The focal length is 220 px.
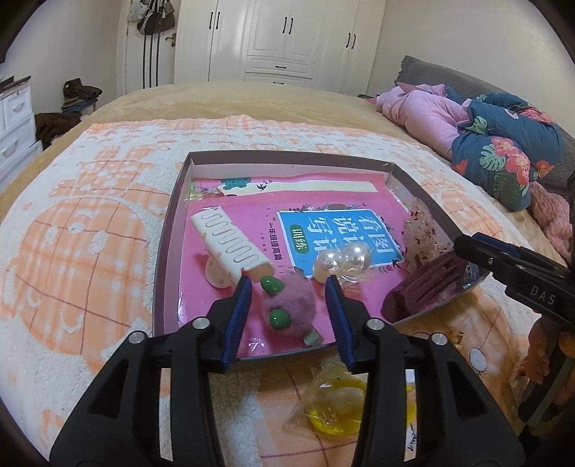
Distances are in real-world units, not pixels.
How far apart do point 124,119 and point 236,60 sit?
204.9 cm

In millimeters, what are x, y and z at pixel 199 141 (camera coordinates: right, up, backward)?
(-151, 151, -340)

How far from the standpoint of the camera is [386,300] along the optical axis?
6.17 inches

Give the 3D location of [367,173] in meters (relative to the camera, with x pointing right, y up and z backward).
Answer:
(0.121, 0.083, -0.312)

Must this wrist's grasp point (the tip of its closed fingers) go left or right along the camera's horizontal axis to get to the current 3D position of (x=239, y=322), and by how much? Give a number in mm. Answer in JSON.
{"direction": "left", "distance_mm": 20}

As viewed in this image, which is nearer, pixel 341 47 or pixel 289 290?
pixel 289 290

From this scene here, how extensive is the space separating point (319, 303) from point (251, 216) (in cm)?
10.8

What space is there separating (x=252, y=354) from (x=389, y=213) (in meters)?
0.234

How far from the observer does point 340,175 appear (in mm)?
302

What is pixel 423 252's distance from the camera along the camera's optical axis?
0.184 m

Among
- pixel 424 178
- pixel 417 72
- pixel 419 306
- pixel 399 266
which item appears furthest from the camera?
pixel 417 72

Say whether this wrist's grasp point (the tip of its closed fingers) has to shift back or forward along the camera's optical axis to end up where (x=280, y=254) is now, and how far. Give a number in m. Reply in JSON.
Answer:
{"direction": "forward", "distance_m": 0.060}

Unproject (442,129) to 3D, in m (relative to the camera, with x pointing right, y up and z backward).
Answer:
(0.579, 0.369, -0.612)

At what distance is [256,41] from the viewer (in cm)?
172.8

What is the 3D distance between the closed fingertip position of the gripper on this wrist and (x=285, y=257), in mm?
58

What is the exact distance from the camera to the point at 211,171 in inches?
9.93

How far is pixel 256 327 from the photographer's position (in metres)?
0.139

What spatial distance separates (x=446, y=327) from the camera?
151 millimetres

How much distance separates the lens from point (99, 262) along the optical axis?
0.460ft

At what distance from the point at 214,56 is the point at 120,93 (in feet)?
4.966

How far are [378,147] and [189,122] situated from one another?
441mm

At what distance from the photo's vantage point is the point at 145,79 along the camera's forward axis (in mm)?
1964

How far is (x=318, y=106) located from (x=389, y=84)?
6.469 feet

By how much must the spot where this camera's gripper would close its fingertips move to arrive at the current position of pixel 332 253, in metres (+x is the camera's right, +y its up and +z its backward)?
(0.033, 0.017, -0.028)

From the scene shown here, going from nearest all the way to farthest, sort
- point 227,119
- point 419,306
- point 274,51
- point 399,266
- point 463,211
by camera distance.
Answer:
point 419,306 < point 399,266 < point 463,211 < point 227,119 < point 274,51

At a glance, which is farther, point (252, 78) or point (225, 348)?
point (252, 78)

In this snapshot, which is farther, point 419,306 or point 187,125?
point 187,125
